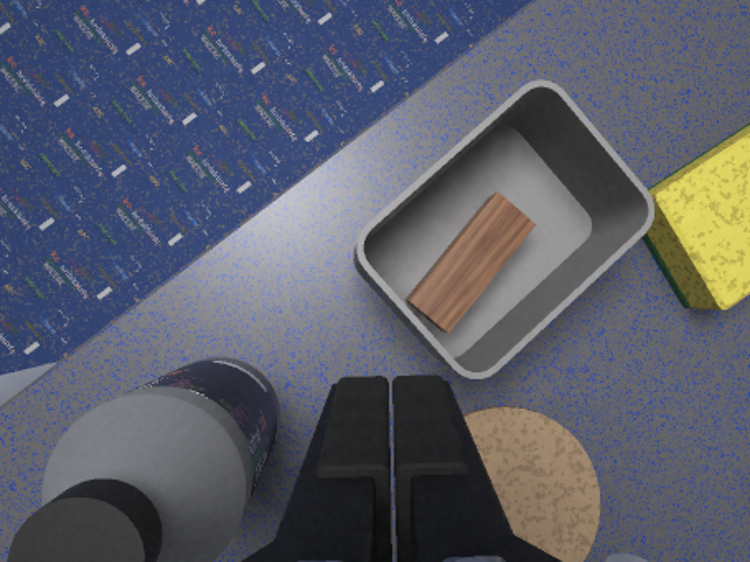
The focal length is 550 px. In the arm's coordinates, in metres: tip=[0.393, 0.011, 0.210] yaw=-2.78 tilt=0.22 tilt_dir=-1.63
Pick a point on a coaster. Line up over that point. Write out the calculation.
Coaster: pixel (539, 478)
Spot straight below the gripper: (360, 347)
Error right in the image ≈ 0.092 m
Error up in the image ≈ -0.071 m
Image right, in the arm's axes = (cos(yaw), sin(yaw)) = (cos(-2.78), sin(-2.78)) = (-0.935, -0.354)
Image up, in the arm's axes = (-sin(yaw), cos(yaw)) = (0.354, -0.935)
Move = error right × image right + error up × image up = 0.092 × (-0.935, -0.354) + (-0.071) × (0.354, -0.935) = (-0.111, 0.034) m
Goal = tip + move = (0.393, 0.011) + (-0.111, 0.034) = (0.282, 0.045) m
Distance to move = √((-0.111)² + 0.034²) = 0.116 m
Lined up before the move (within 0.02 m)? 0.116 ≥ 0.02, so no
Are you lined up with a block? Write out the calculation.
Block: pixel (470, 262)
Spot straight below the gripper: (360, 347)
Error right in the image ≈ 0.053 m
Error up in the image ≈ 0.041 m
Image right, in the arm's axes = (cos(yaw), sin(yaw)) = (cos(-2.78), sin(-2.78)) = (-0.935, -0.354)
Image up, in the arm's axes = (-sin(yaw), cos(yaw)) = (0.354, -0.935)
Move = error right × image right + error up × image up = 0.053 × (-0.935, -0.354) + 0.041 × (0.354, -0.935) = (-0.035, -0.057) m
Goal = tip + move = (0.393, 0.011) + (-0.035, -0.057) = (0.358, -0.046) m
Distance to move = √((-0.035)² + (-0.057)²) = 0.067 m
Lined up (within 0.02 m)? 0.067 ≥ 0.02, so no
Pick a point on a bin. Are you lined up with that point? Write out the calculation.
Bin: pixel (544, 185)
Spot straight below the gripper: (360, 347)
Error right in the image ≈ 0.099 m
Error up in the image ≈ 0.081 m
Image right, in the arm's axes = (cos(yaw), sin(yaw)) = (cos(-2.78), sin(-2.78)) = (-0.935, -0.354)
Image up, in the arm's axes = (-sin(yaw), cos(yaw)) = (0.354, -0.935)
Move = error right × image right + error up × image up = 0.099 × (-0.935, -0.354) + 0.081 × (0.354, -0.935) = (-0.064, -0.111) m
Goal = tip + move = (0.393, 0.011) + (-0.064, -0.111) = (0.329, -0.100) m
Distance to move = √((-0.064)² + (-0.111)²) = 0.128 m
Lined up (within 0.02 m)? 0.128 ≥ 0.02, so no
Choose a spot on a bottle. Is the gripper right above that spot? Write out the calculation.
Bottle: pixel (149, 480)
Spot straight below the gripper: (360, 347)
Error right in the image ≈ -0.061 m
Error up in the image ≈ -0.021 m
Image right, in the arm's axes = (cos(yaw), sin(yaw)) = (cos(-2.78), sin(-2.78)) = (-0.935, -0.354)
Image up, in the arm's axes = (-sin(yaw), cos(yaw)) = (0.354, -0.935)
Move = error right × image right + error up × image up = -0.061 × (-0.935, -0.354) + (-0.021) × (0.354, -0.935) = (0.050, 0.041) m
Goal = tip + move = (0.393, 0.011) + (0.050, 0.041) = (0.443, 0.052) m
Distance to move = √(0.050² + 0.041²) = 0.065 m
Lined up (within 0.02 m)? 0.065 ≥ 0.02, so no
